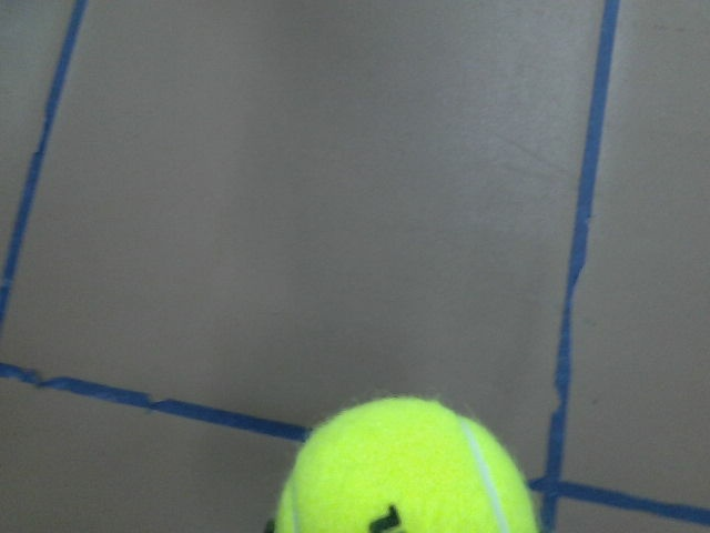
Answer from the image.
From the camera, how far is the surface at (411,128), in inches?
14.5
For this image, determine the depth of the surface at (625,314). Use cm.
33.4
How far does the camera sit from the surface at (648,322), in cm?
33.2
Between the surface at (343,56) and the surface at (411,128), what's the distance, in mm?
76
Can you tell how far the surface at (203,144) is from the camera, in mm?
381
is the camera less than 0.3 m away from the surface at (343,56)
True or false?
false
